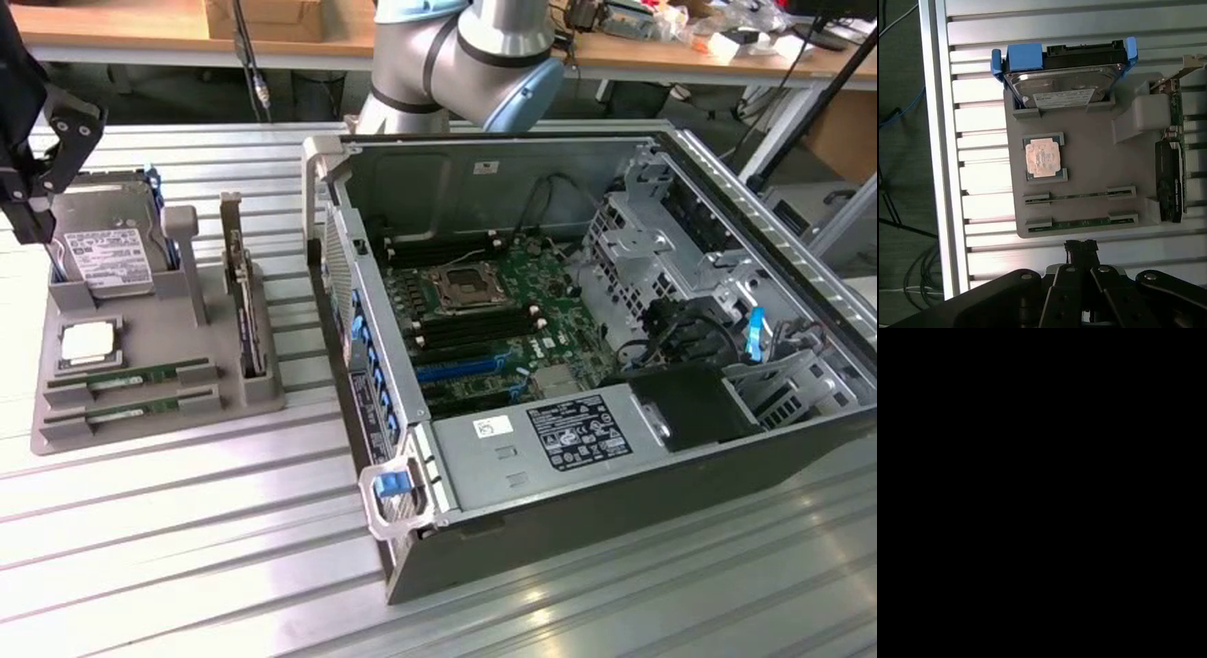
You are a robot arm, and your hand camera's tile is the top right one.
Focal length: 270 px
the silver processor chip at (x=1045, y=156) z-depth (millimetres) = 350
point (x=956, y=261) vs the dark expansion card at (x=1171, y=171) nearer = dark expansion card at (x=1171, y=171)
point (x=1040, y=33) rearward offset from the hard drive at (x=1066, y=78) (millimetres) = 142
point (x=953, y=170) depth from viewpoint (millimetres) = 380
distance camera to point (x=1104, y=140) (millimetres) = 357
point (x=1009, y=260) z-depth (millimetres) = 376
